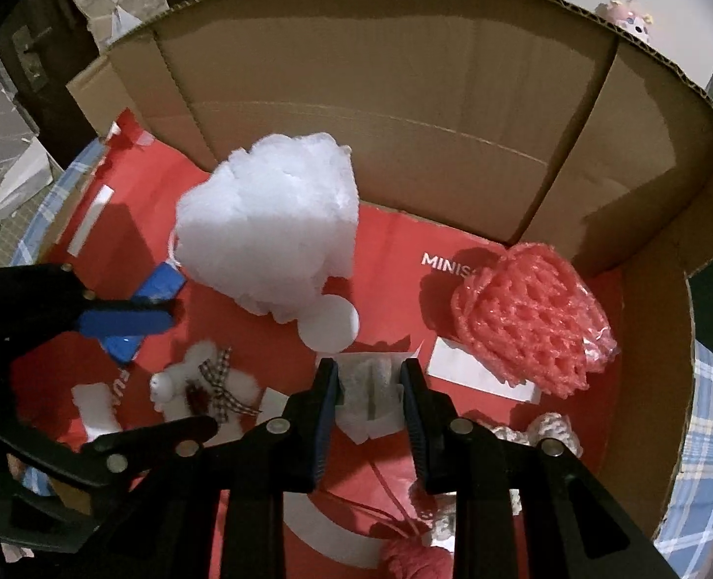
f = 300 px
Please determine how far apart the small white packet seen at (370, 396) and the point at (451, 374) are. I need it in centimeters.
The straight-line distance between the small white packet seen at (370, 396) and the point at (451, 374) is 5.0 centimeters.
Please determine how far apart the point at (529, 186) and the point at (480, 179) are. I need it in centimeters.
The straight-line distance between the point at (529, 186) and the point at (480, 179) is 2.4 centimeters.
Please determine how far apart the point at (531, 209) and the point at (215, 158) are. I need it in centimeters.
The straight-line distance between the point at (531, 209) and the point at (215, 158) is 20.8 centimeters.
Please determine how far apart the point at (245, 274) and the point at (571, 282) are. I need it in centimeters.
The straight-line distance between the point at (245, 274) and the point at (571, 282) is 13.4 centimeters.
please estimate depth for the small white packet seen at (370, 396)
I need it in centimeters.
The depth of the small white packet seen at (370, 396) is 11.5 centimeters.
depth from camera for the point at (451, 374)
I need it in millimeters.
From the lens, the point at (451, 374) is about 142 millimeters away.
